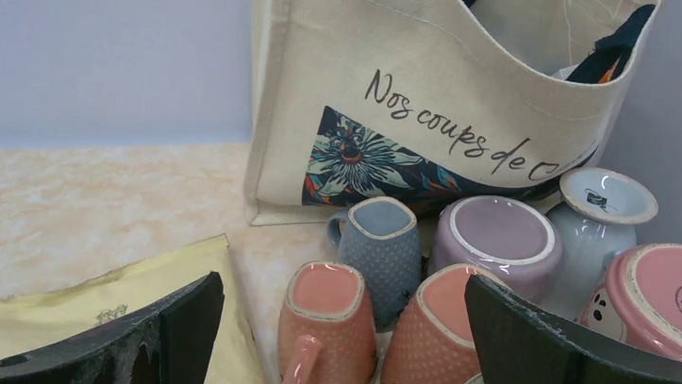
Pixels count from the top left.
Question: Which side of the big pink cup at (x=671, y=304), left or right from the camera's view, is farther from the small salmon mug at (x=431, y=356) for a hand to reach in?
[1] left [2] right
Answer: [2] right

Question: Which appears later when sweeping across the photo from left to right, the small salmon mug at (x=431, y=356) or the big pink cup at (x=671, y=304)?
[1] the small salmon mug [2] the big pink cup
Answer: [2] the big pink cup

